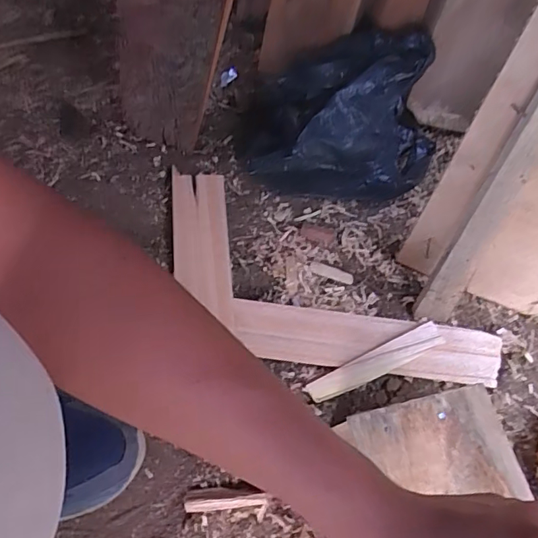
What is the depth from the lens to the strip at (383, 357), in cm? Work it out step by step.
Edges: (310, 398), (439, 330)
Actual size across the line of sight ≈ 14.6 cm
Apparent size = sqrt((439 - 310)^2 + (398 - 330)^2) = 146 px
Focal length ≈ 520 px
Depth = focal length * actual size / apparent size = 520 * 14.6 / 146 = 52.0 cm
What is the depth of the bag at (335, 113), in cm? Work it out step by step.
Edges: (237, 143), (434, 143)
Actual size across the line of sight ≈ 22.8 cm
Apparent size = 434 - 237 = 197 px
Depth = focal length * actual size / apparent size = 520 * 22.8 / 197 = 60.2 cm
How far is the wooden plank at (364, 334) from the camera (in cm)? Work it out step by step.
Edges: (233, 326), (501, 361)
Actual size across the line of sight ≈ 28.0 cm
Apparent size = sqrt((501 - 233)^2 + (361 - 326)^2) = 270 px
Depth = focal length * actual size / apparent size = 520 * 28.0 / 270 = 53.9 cm
